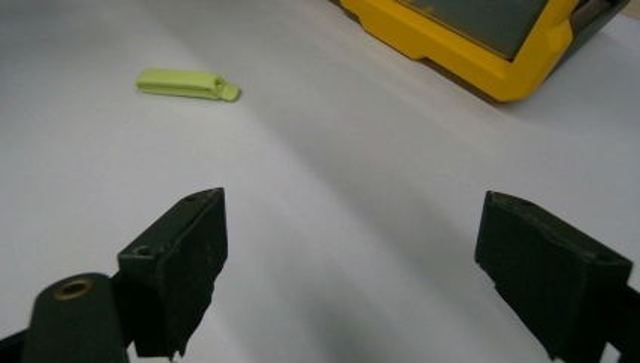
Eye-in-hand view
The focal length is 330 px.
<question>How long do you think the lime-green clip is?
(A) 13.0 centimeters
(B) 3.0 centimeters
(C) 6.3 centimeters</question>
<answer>C</answer>
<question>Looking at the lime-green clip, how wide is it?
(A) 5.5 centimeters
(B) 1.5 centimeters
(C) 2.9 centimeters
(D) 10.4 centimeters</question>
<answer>B</answer>
